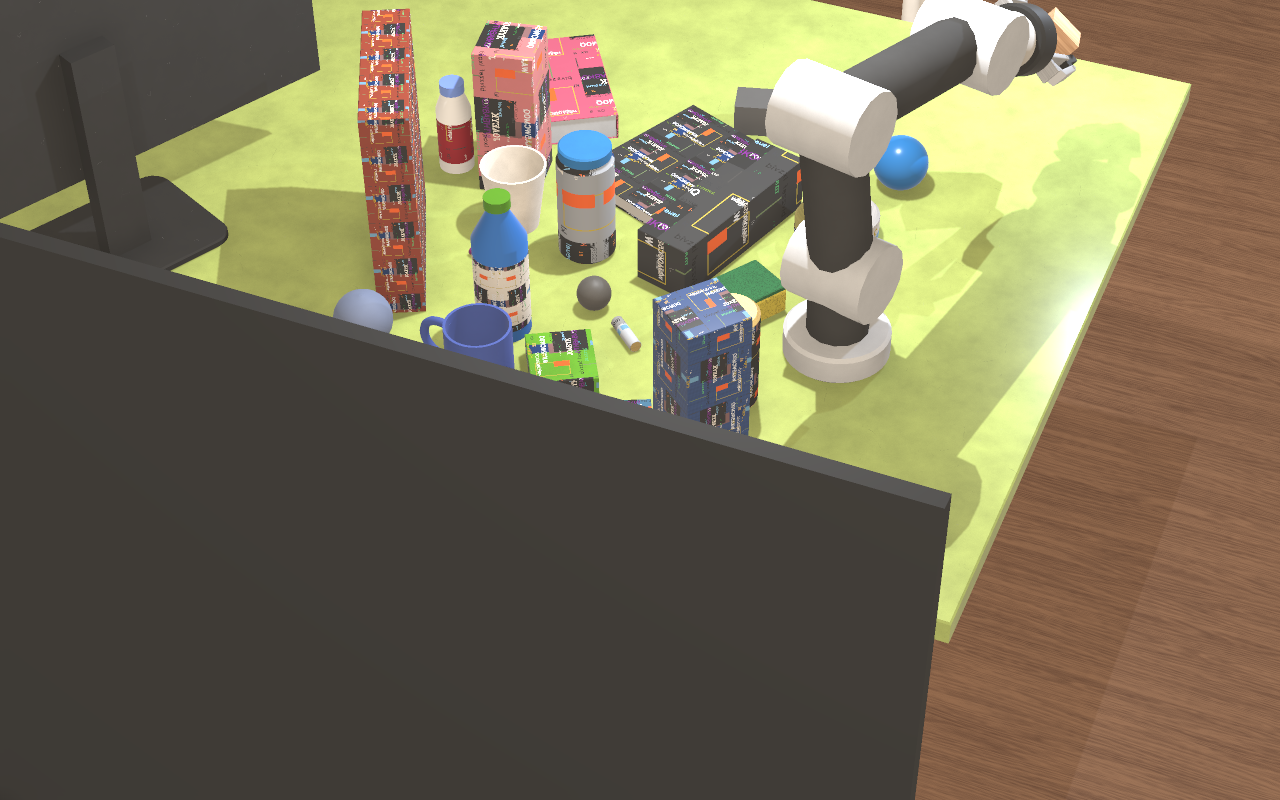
The box seen at (563, 357) — depth (m)? 2.45
Report the depth value at the jar seen at (586, 196). Give it in m. 2.54
What depth would a depth sensor at the camera report for the monitor seen at (132, 102) (m)? 2.55
